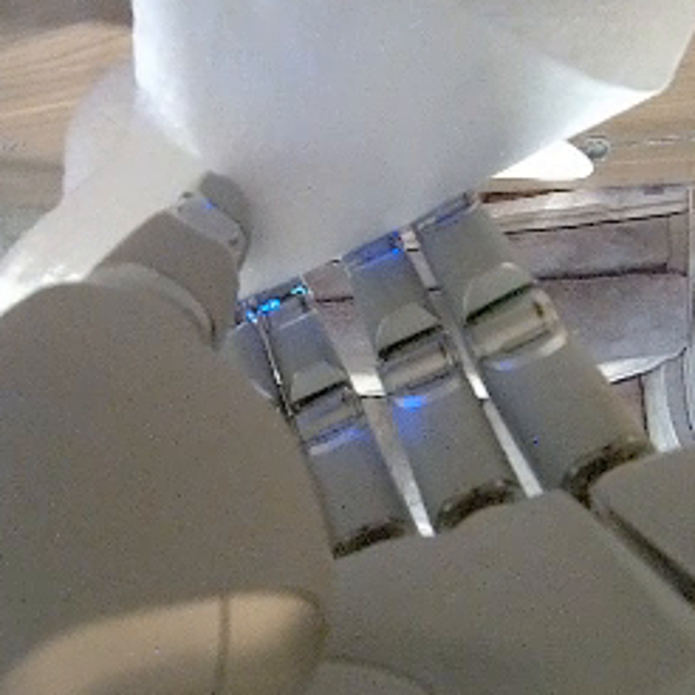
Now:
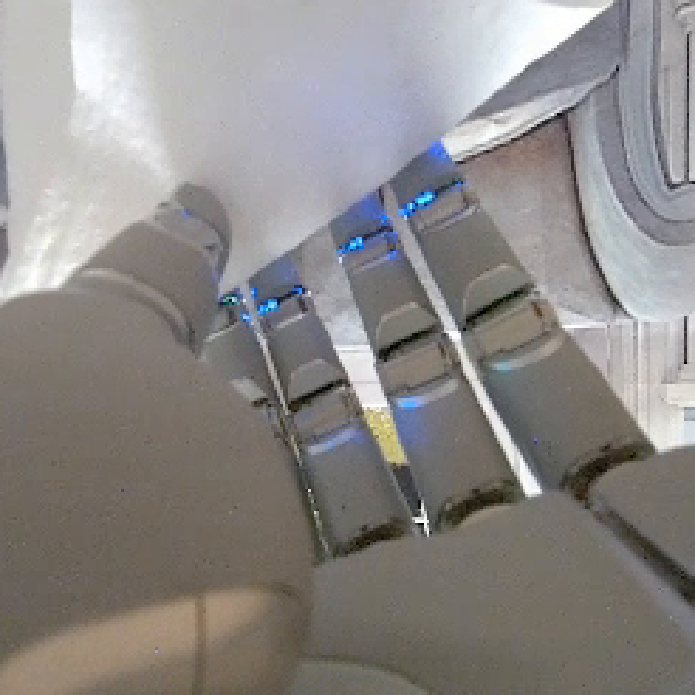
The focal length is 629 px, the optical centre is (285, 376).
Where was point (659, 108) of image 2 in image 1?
out of view
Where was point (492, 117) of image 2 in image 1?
hidden
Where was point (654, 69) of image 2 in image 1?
out of view
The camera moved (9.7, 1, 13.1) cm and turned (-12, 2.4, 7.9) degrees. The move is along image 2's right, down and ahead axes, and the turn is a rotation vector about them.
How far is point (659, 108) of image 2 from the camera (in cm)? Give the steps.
In image 1: out of view, so can't triangulate
Depth by eye: about 47.3 cm
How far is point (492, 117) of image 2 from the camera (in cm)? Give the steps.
In image 1: hidden, so can't triangulate
Depth by eye: about 51.7 cm
